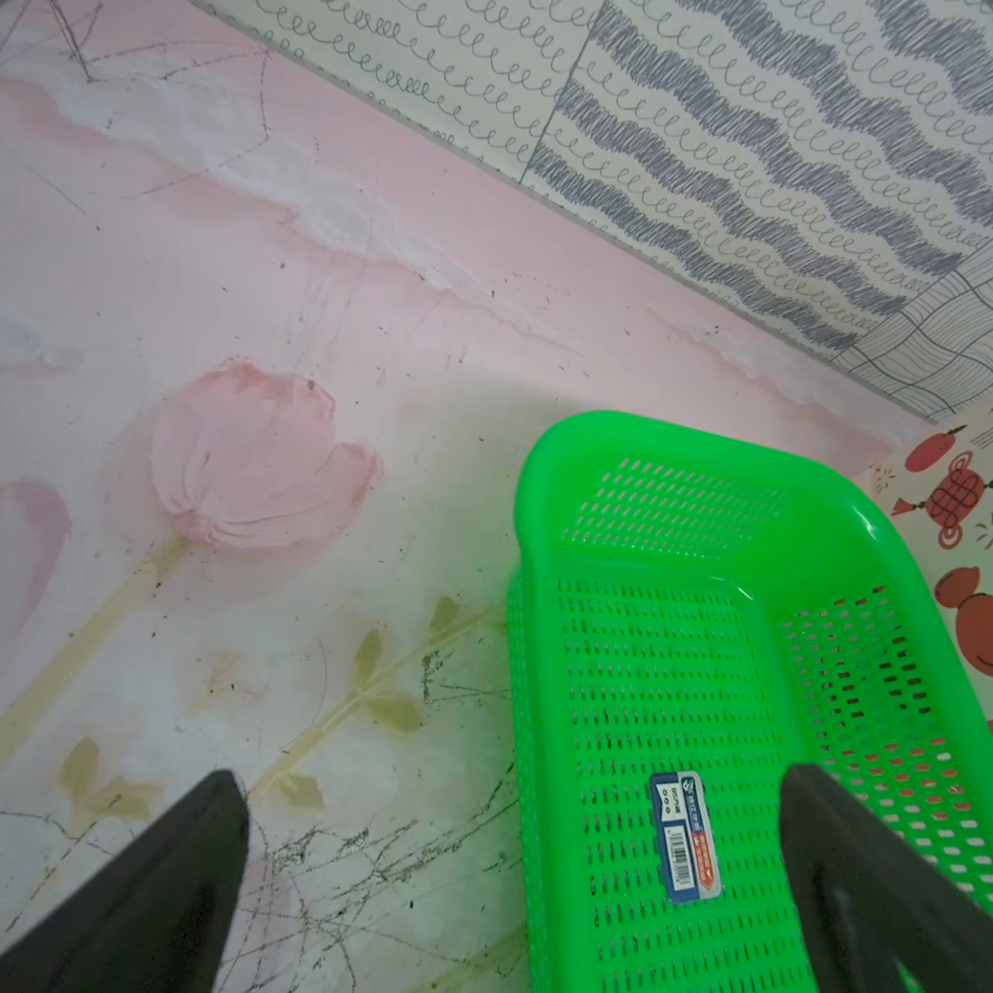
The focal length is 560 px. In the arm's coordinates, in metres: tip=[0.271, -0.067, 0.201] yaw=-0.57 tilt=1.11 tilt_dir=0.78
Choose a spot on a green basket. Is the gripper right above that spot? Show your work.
Green basket: at (731, 639)
Spot straight below the gripper: (335, 850)
Offset right in the image: about 0.236 m
Offset up in the image: about 0.116 m
Image right, in the arm's axes = (cos(yaw), sin(yaw)) = (cos(-0.57), sin(-0.57)) = (0.842, -0.540)
Image up, in the arm's axes = (-sin(yaw), cos(yaw)) = (0.540, 0.842)
Move = offset right * image right + offset up * image up = 0.236 * (0.842, -0.540) + 0.116 * (0.540, 0.842) = (0.261, -0.030) m
New position = tip + move = (0.271, -0.067) + (0.261, -0.030) = (0.532, -0.097) m
Length of the move = sqrt(0.261^2 + (-0.030)^2) = 0.263 m
Lined up (within 0.02 m)? 0.263 >= 0.02, so no
